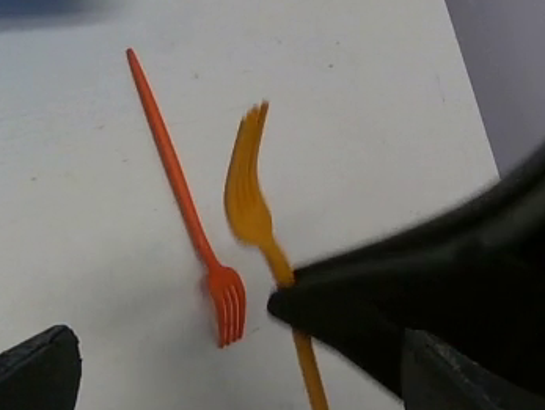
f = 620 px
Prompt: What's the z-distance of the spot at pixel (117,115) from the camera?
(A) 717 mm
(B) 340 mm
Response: (B)

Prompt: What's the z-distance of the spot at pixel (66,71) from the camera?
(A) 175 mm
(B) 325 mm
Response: (B)

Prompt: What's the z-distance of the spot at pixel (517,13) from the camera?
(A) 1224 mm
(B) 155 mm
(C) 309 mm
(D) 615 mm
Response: (D)

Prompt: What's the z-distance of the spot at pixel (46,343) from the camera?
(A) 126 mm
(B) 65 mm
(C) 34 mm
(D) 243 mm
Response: (A)

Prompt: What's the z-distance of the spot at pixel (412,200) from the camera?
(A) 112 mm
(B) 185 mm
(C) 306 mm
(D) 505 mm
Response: (D)

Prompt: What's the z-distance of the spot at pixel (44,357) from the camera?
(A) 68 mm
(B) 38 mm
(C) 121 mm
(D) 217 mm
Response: (C)

